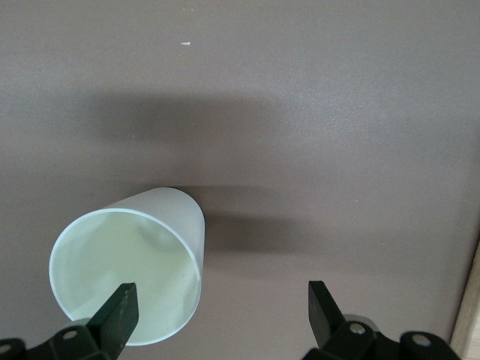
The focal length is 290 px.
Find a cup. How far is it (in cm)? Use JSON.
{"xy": [142, 240], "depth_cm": 22.0}
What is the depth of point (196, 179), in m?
0.213
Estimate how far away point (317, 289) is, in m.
0.136
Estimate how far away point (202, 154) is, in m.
0.208
